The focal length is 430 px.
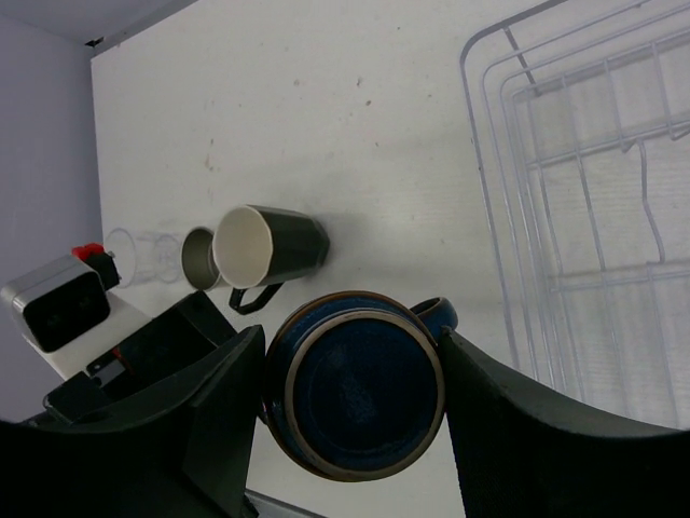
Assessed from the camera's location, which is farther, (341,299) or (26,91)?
(26,91)

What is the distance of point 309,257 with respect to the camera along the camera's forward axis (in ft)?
1.518

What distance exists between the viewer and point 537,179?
378 millimetres

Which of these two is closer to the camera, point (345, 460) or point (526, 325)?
point (345, 460)

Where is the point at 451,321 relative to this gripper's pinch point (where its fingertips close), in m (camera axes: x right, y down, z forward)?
(0.041, 0.005, 0.025)

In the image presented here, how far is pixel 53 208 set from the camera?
0.742m

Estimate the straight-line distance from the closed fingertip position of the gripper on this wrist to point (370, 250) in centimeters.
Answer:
32.6

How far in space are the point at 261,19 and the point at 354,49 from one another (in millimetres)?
157

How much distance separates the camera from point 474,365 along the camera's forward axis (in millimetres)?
101

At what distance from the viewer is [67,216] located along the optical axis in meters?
0.761

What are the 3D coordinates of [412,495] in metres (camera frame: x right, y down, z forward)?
(0.064, 0.252, 0.462)

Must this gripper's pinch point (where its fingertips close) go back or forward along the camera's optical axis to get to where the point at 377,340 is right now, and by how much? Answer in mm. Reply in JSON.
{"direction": "back", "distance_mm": 22}

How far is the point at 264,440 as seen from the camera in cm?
57.9

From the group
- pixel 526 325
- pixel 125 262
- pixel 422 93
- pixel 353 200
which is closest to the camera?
pixel 526 325

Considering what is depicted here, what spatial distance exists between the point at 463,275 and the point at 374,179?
0.142m

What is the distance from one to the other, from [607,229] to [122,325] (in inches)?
14.68

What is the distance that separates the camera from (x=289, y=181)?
1.734ft

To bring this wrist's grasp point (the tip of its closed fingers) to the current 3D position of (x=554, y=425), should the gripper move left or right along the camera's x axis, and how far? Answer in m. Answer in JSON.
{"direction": "right", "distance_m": 0.030}

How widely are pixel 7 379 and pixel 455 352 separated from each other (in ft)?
2.735

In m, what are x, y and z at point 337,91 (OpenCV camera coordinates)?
(-0.018, -0.200, 0.484)

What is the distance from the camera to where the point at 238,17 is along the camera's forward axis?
0.561 m

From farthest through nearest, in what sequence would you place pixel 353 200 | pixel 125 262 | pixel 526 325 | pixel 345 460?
pixel 125 262
pixel 353 200
pixel 526 325
pixel 345 460

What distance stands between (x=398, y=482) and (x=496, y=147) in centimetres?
37.0

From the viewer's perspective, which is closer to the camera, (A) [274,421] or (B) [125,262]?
(A) [274,421]

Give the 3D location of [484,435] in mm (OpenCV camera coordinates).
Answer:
(25, 33, 81)

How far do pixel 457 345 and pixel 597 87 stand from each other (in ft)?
1.102

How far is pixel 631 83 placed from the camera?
0.336 m
